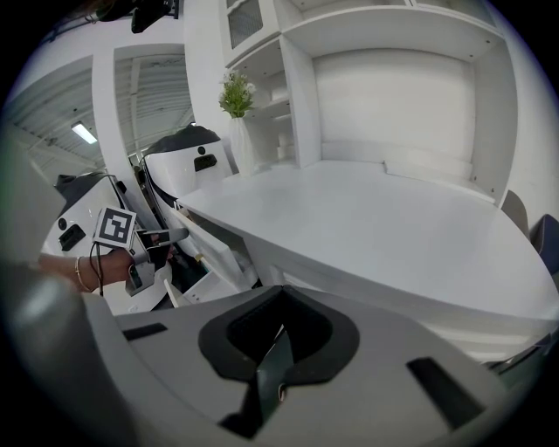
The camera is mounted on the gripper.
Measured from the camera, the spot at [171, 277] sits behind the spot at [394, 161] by 12.0 inches.
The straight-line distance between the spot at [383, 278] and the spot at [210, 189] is 19.3 inches.
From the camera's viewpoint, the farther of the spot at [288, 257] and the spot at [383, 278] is the spot at [288, 257].
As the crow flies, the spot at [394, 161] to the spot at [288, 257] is 24.0 inches.
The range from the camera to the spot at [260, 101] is 15.2 inches.
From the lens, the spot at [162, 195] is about 25.2 inches away.
